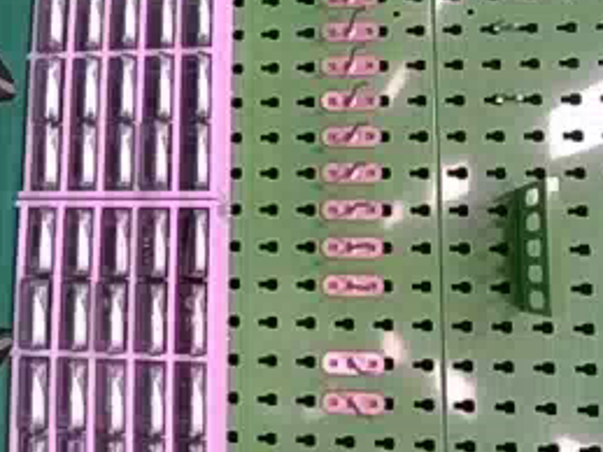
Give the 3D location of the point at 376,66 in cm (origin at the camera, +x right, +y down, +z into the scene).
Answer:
(9.9, -22.0, 70.7)

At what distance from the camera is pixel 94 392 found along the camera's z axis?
0.498 m

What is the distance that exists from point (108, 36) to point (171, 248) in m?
0.251

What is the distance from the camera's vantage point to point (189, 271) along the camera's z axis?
51.6cm

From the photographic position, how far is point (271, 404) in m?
0.679

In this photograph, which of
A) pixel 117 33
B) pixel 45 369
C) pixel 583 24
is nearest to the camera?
pixel 45 369

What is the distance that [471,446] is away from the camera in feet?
2.220

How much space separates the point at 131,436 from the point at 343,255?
0.342 m

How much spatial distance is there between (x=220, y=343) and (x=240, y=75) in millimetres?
365

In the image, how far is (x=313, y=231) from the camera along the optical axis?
683 mm

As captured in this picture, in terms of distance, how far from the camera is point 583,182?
2.316 ft

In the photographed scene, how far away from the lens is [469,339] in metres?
0.682

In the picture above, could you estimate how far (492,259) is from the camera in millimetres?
692

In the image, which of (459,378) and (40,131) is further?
(459,378)

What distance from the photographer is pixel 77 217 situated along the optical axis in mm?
520

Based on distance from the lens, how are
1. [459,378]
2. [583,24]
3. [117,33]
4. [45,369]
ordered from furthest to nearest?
[583,24]
[459,378]
[117,33]
[45,369]

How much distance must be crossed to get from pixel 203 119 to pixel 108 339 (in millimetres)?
254

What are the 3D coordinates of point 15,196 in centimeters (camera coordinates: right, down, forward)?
(-31.4, -3.2, 51.3)

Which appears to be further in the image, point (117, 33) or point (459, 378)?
point (459, 378)

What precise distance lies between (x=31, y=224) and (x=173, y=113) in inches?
7.81

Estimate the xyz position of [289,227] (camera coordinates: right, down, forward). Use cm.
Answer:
(-1.8, 0.1, 68.2)

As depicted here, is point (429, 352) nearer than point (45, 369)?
No

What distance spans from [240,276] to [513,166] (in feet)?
1.269
